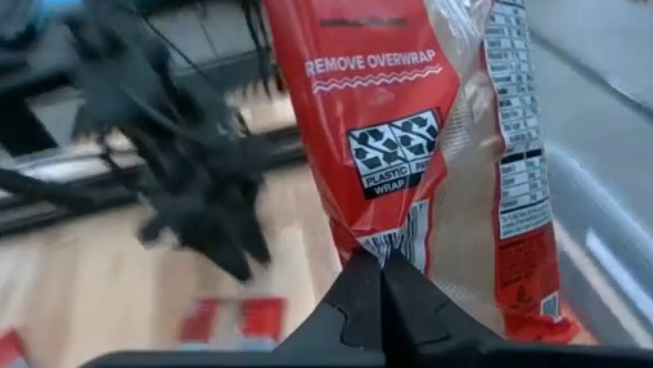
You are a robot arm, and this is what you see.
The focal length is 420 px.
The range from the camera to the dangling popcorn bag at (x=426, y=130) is 112 millimeters.
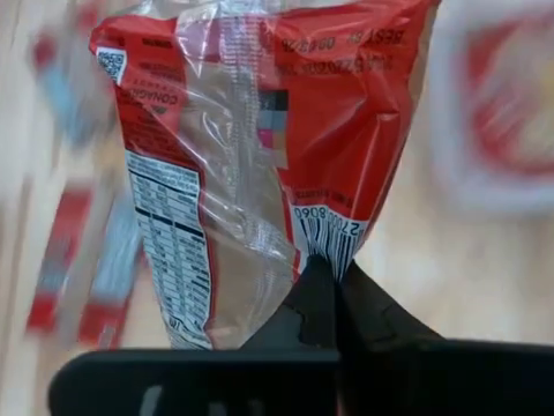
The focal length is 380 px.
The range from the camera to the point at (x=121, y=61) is 127 millimeters.
